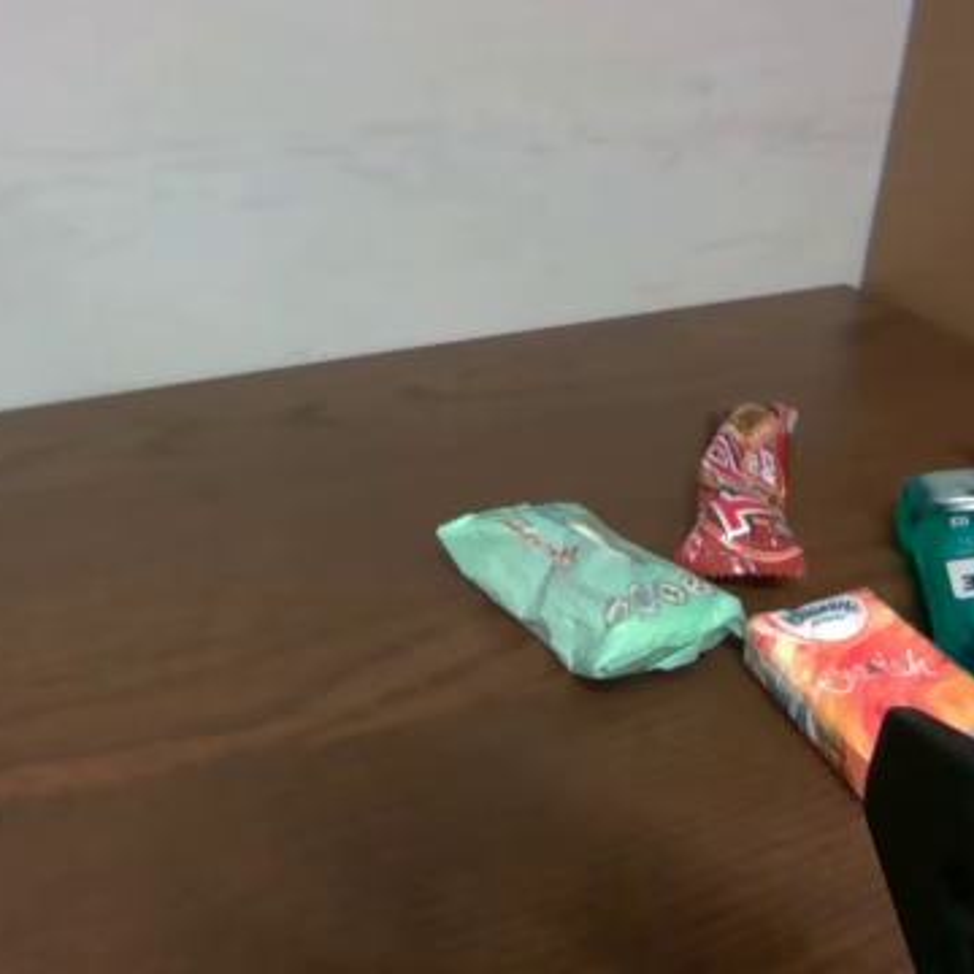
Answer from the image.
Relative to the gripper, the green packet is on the right.
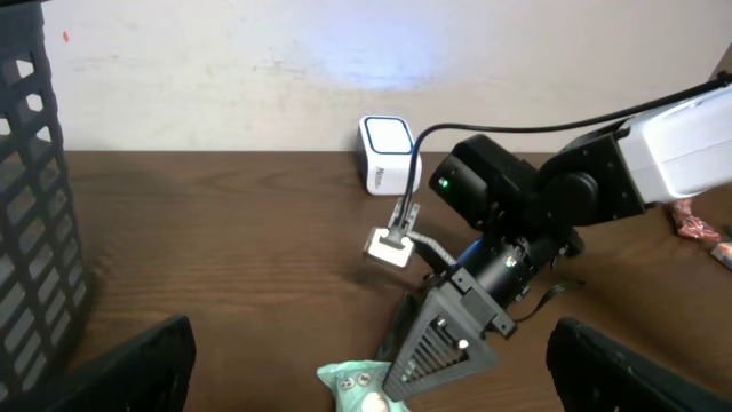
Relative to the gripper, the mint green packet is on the left.
